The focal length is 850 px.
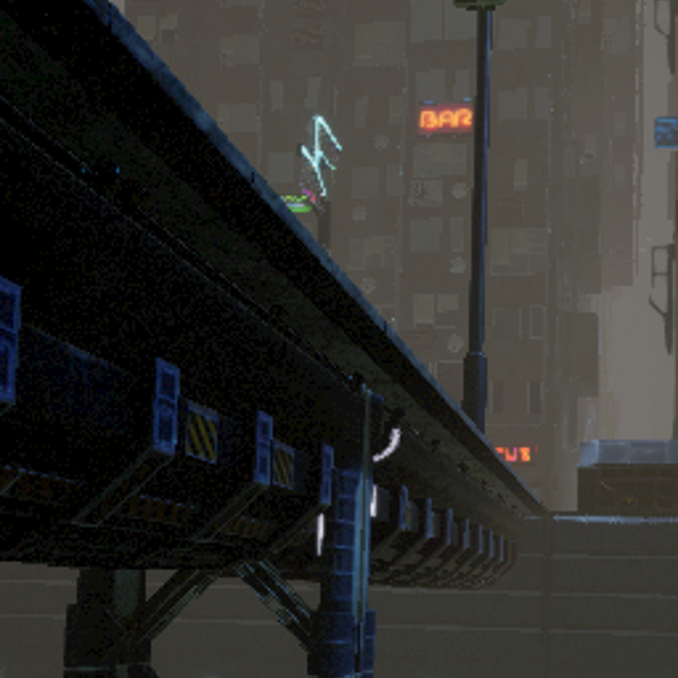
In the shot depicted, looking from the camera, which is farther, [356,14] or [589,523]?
[356,14]

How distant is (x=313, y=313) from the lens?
23.5ft

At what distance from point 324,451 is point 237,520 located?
1.15 metres

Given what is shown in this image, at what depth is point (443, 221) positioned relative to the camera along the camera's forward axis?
34.5m

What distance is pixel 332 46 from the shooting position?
38184 millimetres

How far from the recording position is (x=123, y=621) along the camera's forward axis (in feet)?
29.5

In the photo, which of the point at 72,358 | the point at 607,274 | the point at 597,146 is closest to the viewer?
the point at 72,358

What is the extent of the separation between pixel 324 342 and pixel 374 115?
3181 cm

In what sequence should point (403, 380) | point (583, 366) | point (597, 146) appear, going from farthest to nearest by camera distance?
point (597, 146) > point (583, 366) > point (403, 380)

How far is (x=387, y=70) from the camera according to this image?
38.9m

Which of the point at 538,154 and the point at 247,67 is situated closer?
the point at 538,154

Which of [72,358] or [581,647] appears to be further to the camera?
[581,647]

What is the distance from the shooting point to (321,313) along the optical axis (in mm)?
7117

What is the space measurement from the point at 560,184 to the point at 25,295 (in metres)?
33.7

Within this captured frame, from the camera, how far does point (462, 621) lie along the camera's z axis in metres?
20.2

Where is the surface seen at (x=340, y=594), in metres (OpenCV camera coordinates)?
(0.00, 2.51, 8.20)

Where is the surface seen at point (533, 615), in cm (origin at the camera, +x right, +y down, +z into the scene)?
(472, 677, 1966)

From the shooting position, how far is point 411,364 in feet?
26.4

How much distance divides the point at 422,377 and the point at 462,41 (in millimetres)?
30126

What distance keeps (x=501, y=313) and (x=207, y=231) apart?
29389 mm

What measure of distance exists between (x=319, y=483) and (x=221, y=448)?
5.30ft

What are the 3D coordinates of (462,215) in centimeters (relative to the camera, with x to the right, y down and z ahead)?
(494, -451, 3429)

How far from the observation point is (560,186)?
118ft
